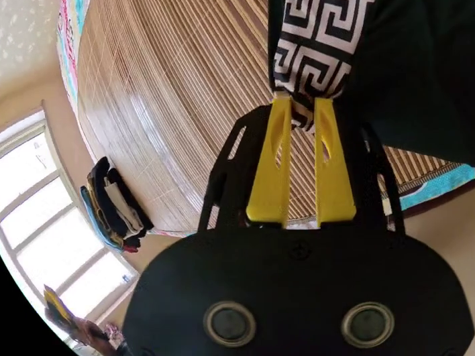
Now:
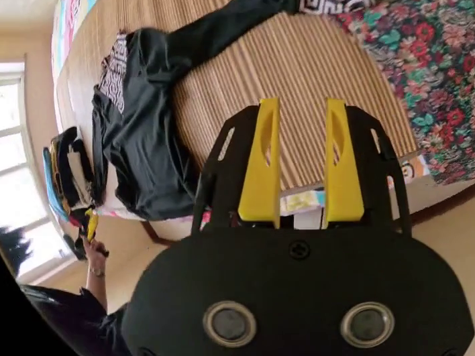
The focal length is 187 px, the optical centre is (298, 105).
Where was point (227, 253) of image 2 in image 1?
on the gripper
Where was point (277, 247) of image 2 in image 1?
on the gripper
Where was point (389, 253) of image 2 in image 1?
on the gripper
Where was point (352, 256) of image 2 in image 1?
on the gripper
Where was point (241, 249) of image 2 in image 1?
on the gripper
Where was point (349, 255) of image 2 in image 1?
on the gripper
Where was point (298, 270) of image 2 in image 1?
on the gripper
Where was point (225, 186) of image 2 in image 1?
on the gripper
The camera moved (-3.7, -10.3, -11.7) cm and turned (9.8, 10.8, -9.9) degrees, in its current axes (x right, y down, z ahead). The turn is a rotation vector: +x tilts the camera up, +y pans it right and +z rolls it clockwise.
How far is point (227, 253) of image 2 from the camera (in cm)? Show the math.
In image 1: it moves with the camera, so can't triangulate
Depth by eye ≈ 4.2 cm
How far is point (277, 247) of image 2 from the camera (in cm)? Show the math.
In image 1: it moves with the camera, so can't triangulate
Depth by eye ≈ 4.4 cm
